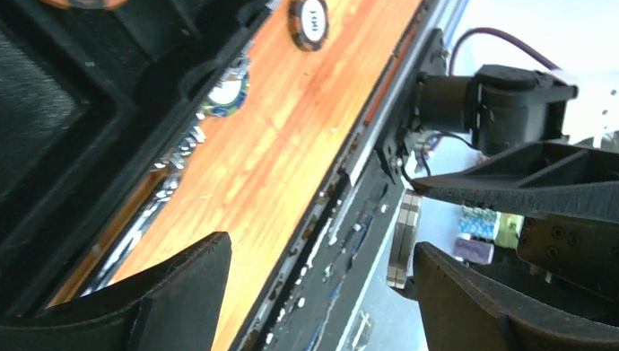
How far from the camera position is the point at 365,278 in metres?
0.42

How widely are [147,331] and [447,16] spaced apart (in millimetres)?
550

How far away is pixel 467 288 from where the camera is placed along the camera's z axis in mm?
89

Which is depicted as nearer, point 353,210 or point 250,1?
point 250,1

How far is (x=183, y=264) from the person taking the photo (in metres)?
0.10

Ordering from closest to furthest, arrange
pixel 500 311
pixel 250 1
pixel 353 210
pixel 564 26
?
1. pixel 500 311
2. pixel 250 1
3. pixel 353 210
4. pixel 564 26

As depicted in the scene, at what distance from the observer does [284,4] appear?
25.1 cm

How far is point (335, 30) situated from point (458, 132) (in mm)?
198

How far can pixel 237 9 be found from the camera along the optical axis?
0.18 metres

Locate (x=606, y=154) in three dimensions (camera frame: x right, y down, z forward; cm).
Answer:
(12.3, -0.9, 15.5)

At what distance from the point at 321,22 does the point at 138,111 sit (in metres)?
0.17

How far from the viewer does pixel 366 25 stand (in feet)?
1.12

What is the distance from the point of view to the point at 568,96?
0.35 meters

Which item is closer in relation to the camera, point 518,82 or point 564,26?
point 518,82

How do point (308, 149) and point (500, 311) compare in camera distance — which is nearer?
point (500, 311)

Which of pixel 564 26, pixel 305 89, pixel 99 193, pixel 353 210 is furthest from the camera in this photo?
pixel 564 26

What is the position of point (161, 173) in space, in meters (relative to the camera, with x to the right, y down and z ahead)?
(-0.071, -0.001, 0.187)

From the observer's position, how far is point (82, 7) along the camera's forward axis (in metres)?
0.13

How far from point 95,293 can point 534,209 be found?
14.0cm

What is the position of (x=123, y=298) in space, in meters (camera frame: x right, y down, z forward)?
(-0.039, 0.026, 0.080)

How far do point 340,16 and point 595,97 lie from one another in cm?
24.8

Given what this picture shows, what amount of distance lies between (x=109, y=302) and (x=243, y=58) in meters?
0.13

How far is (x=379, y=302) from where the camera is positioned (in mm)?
463
